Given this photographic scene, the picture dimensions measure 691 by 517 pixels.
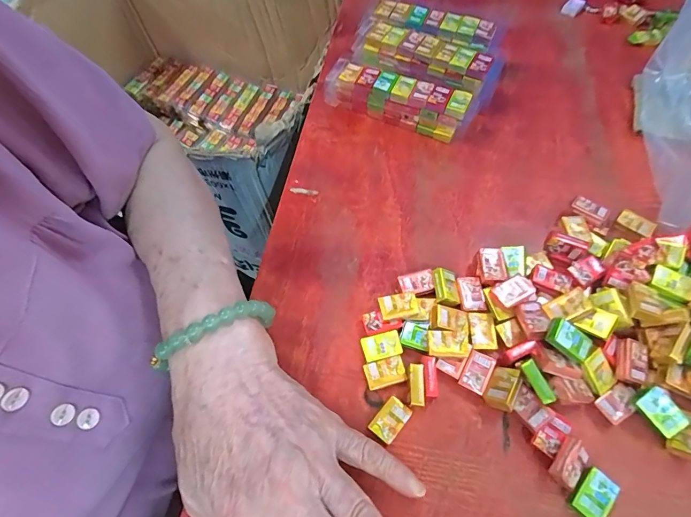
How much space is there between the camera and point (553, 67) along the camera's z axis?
409 mm

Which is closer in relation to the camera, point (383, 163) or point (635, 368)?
point (635, 368)

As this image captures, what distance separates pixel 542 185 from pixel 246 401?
28.7 cm

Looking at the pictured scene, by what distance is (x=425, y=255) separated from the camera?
0.30 meters

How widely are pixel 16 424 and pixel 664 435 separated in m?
0.37

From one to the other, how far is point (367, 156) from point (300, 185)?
6.6 cm

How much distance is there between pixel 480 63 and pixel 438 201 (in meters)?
0.13

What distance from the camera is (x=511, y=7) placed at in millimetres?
497

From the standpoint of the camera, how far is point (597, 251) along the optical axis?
28.5 centimetres

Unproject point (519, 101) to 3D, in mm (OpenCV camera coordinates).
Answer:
(174, -158, 387)

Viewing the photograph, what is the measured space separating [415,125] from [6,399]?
354 mm

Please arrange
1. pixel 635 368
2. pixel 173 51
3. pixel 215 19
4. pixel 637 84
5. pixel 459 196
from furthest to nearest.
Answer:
pixel 173 51 → pixel 215 19 → pixel 637 84 → pixel 459 196 → pixel 635 368

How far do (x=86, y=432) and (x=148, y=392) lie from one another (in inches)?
1.61

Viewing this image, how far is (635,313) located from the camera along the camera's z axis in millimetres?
239

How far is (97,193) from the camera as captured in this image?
0.24m

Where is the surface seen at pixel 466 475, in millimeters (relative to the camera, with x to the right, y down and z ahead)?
(71, 127, 227)

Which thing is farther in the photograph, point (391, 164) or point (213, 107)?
point (213, 107)

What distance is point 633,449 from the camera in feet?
0.75

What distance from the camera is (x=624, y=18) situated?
1.458 feet

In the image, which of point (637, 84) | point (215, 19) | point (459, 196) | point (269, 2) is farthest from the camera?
point (215, 19)

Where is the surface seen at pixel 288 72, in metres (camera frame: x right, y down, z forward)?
(-0.114, -0.372, 0.772)

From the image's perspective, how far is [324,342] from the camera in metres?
0.27

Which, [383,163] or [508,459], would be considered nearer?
[508,459]
